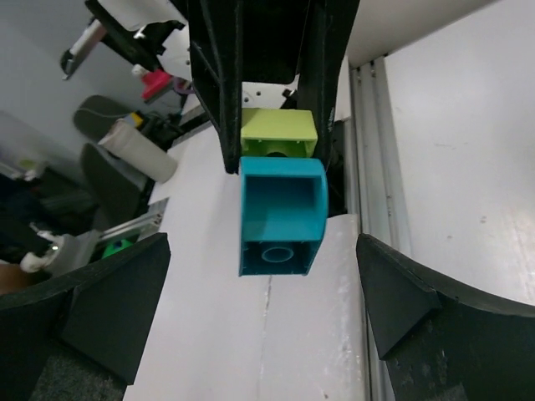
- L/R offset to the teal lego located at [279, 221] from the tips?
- 0.008 m right
